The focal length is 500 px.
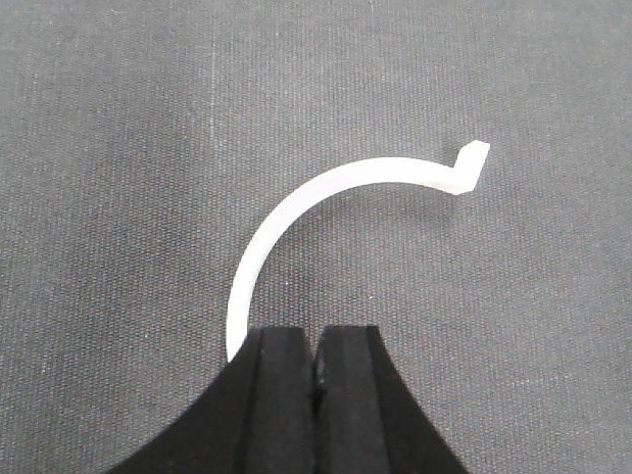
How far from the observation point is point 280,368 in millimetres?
90

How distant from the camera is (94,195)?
0.247 metres

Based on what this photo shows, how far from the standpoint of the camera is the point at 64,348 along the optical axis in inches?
9.33

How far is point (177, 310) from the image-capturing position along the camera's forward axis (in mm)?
243

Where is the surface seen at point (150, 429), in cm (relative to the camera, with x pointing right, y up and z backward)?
(-7.6, -8.8, -23.4)

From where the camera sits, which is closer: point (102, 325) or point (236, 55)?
point (102, 325)

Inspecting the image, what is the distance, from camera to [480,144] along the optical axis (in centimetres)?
23.7

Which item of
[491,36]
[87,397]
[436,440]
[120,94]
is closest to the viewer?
[436,440]

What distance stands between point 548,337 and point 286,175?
0.497 feet

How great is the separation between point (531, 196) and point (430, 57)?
0.091m

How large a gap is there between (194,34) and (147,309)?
14.5 centimetres

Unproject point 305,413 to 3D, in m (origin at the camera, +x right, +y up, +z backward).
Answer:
(-0.002, -0.027, -0.079)

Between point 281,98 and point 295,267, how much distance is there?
0.089 meters

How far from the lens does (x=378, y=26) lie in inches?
10.73

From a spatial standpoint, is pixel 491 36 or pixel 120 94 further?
pixel 491 36

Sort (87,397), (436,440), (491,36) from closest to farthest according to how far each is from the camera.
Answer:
(436,440) < (87,397) < (491,36)

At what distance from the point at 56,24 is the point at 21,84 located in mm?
37

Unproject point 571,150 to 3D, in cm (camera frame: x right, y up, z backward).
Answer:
(13.5, 4.6, -26.9)

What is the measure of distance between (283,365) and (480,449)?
18.7 centimetres

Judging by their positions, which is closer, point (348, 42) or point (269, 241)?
point (269, 241)

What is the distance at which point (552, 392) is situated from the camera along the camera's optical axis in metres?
0.248

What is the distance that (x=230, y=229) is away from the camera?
25.1 cm

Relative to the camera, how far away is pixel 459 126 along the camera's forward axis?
0.875 ft
